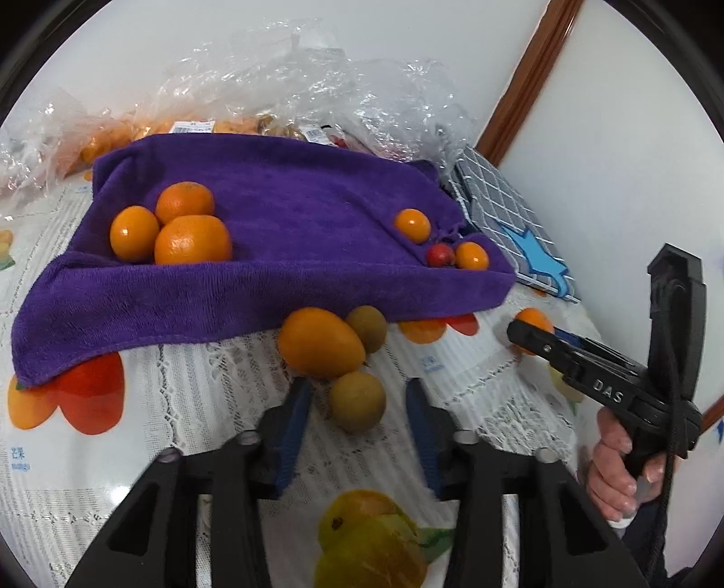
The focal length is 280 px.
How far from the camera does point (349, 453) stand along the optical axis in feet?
0.38

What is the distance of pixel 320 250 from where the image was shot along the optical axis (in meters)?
0.20

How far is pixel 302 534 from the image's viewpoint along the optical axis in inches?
3.30

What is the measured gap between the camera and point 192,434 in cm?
9.4

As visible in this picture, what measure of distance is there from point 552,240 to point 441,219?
0.42m

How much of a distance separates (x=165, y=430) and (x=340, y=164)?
30.1 centimetres

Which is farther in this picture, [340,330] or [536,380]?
[536,380]

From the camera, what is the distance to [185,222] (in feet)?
0.37

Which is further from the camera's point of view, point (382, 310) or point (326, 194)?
point (326, 194)

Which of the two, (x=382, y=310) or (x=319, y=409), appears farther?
(x=382, y=310)

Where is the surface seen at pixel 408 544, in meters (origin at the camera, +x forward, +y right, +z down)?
(0.090, 0.023, 0.102)

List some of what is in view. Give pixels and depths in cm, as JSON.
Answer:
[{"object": "small orange fruit", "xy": [412, 224], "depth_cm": 23.0}, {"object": "small brownish-green fruit", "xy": [358, 400], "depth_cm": 11.3}, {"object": "little red fruit", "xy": [440, 254], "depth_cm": 21.4}, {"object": "oval orange fruit", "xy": [320, 342], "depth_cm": 11.9}]

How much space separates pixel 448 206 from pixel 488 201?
147 millimetres

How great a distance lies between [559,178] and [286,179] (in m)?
0.60

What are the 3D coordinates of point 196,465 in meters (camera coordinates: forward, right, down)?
(0.065, -0.049, 0.046)

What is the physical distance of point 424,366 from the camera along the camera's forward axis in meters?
0.17

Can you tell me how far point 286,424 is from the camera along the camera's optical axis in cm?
8.3

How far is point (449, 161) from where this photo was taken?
1.159 ft
